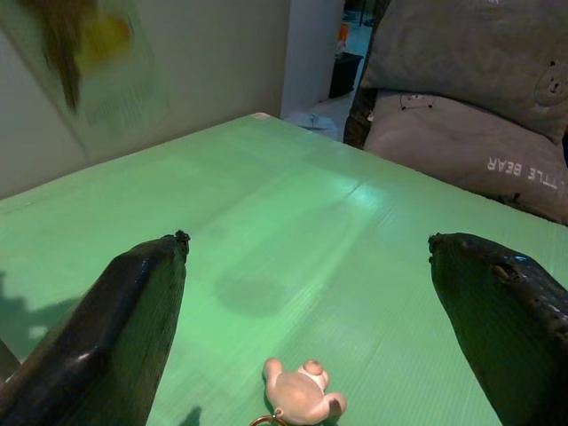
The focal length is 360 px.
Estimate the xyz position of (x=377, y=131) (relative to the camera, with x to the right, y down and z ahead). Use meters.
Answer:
(0.216, -0.178, 0.817)

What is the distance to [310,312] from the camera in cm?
30.3

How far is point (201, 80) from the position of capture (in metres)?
0.53

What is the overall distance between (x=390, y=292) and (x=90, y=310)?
304 millimetres

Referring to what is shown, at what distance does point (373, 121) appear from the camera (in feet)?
2.81

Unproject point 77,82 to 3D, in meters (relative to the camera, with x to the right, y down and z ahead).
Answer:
(-0.218, -0.138, 0.388)

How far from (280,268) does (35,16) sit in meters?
0.32

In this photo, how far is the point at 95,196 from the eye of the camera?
0.40 m

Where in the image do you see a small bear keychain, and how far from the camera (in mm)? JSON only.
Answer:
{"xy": [302, 398], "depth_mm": 214}

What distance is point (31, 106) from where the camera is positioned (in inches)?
14.24

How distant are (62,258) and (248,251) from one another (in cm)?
16.4

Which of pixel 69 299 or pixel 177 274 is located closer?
pixel 177 274

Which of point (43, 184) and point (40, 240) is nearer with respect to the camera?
point (40, 240)

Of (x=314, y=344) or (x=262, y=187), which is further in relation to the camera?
(x=262, y=187)

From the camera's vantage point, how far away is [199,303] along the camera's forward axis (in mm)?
297

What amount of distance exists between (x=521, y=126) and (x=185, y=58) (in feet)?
2.29

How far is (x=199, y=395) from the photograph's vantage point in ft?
0.78

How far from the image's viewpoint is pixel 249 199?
43.2 centimetres
